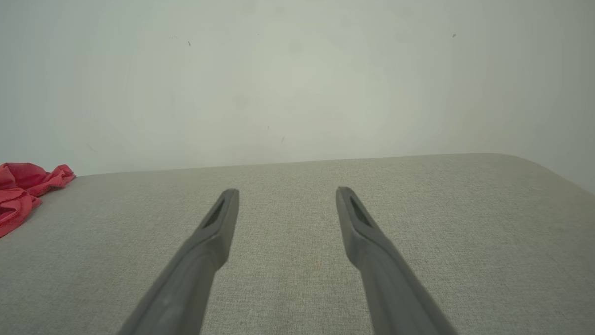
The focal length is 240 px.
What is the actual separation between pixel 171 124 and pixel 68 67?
0.304 meters

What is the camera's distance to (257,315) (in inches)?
7.46

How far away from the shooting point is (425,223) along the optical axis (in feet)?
0.869

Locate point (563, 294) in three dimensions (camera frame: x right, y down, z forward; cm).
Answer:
(21.7, 10.3, 17.6)

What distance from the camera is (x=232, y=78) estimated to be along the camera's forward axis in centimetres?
59.3

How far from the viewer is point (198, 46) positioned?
575 millimetres

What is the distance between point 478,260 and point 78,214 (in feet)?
1.746

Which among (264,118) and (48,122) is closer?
(264,118)

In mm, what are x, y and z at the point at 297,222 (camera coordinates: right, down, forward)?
(-1, 67, 286)

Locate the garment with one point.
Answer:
(14, 190)

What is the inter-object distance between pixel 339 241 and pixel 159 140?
2.048ft

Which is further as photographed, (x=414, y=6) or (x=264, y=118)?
(x=264, y=118)

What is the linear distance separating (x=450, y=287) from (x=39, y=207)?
63.3 centimetres

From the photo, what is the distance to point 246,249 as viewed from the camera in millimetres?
253

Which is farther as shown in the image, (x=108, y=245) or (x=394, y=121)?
(x=394, y=121)

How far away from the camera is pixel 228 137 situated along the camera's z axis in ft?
2.131

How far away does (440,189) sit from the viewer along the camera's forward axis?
0.326m

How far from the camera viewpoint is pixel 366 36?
1.734 feet
